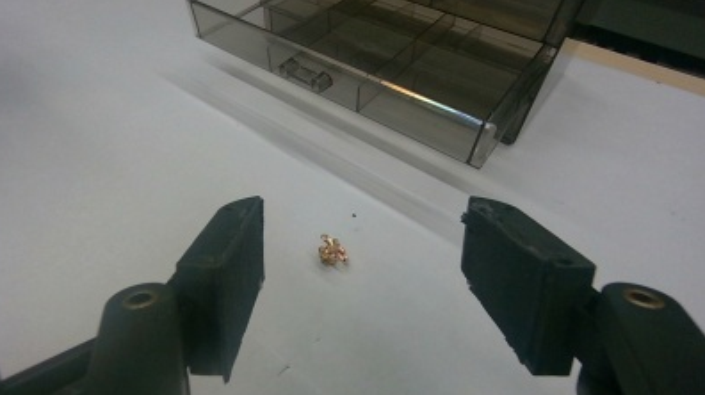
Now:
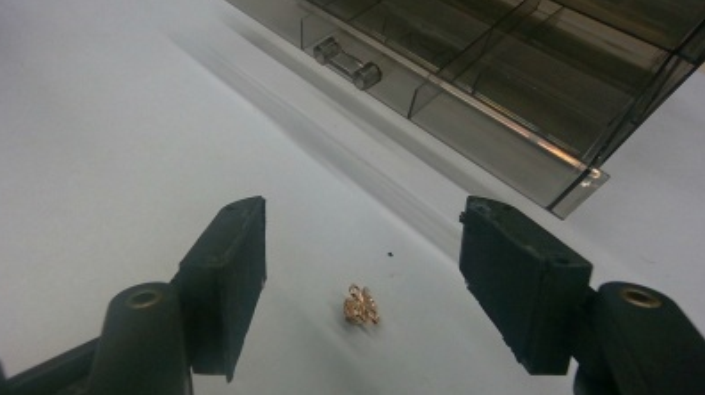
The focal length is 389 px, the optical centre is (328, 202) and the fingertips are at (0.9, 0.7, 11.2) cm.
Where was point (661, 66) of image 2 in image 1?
[536, 53]
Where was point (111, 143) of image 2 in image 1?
[122, 158]
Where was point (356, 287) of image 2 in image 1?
[327, 235]
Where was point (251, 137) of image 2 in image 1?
[237, 145]
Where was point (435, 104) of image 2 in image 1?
[378, 101]
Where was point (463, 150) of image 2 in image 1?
[401, 129]
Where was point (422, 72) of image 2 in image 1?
[362, 73]
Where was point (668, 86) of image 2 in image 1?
[542, 66]
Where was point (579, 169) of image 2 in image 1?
[478, 125]
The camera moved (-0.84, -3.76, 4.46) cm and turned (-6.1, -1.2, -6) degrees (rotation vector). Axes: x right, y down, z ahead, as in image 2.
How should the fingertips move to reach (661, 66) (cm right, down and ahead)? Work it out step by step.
Same point in image 1: (536, 53)
Lens distortion: small
With the camera's turn undone = (536, 53) rotated by (6.1, 1.2, 6) degrees = (574, 26)
Parallax in x = 574 - 661 = -87 px
Pixels from centre = 574 - 328 = 246 px
Depth = (focal length * move right - pixels from centre * move ahead) / parallax = (389 * (-0.84) - 246 * 4.46) / (-87) = (-326.76 - 1097.16) / (-87) = -1423.92 / (-87) = 16.4 cm
Right of the camera ≈ 14.2 cm
Down from the camera ≈ -5.8 cm
Offset = (right, down, depth) - fingertips = (14.2, -5.8, 16.4) - (0.9, 0.7, 11.2) = (13.3, -6.5, 5.2) cm
Would the fingertips close on that exact spot? no
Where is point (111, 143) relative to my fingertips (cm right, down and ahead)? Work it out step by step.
Same point in image 1: (122, 158)
Lens distortion: small
With the camera's turn undone = (122, 158) rotated by (6.1, 1.2, 6) degrees = (136, 95)
Parallax in y = 95 - 143 = -48 px
Pixels from centre = 95 - 202 = -107 px
Depth = (focal length * move down - pixels from centre * move ahead) / parallax = (389 * (-3.76) - (-107) * 4.46) / (-48) = (-1462.64 - (-477.22)) / (-48) = -985.42 / (-48) = 20.5 cm
Right of the camera ≈ -11.6 cm
Down from the camera ≈ -3.1 cm
Offset = (right, down, depth) - fingertips = (-11.6, -3.1, 20.5) - (0.9, 0.7, 11.2) = (-12.5, -3.8, 9.3) cm
Would the fingertips close on that exact spot? no
